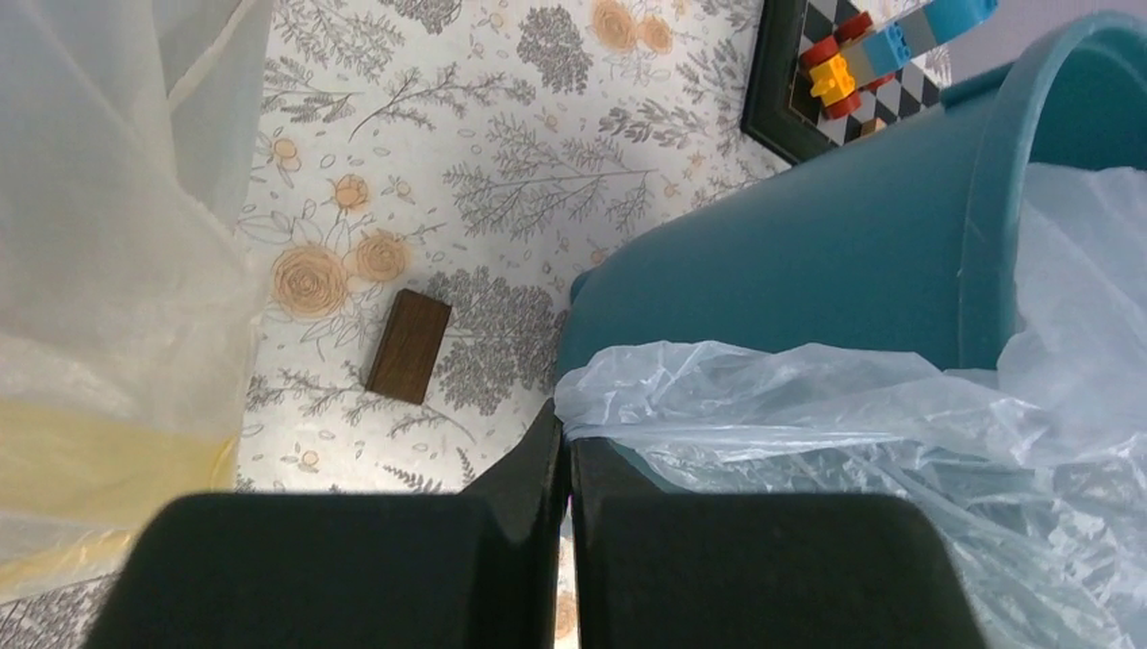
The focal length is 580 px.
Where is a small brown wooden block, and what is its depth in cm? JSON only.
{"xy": [419, 314], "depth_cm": 32.4}
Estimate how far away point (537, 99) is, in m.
0.39
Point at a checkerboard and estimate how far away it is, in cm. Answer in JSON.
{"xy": [909, 93], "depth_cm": 56.8}
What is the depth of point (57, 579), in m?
0.24
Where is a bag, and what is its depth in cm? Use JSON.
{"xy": [133, 291], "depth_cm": 14.3}
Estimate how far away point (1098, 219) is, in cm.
18.0
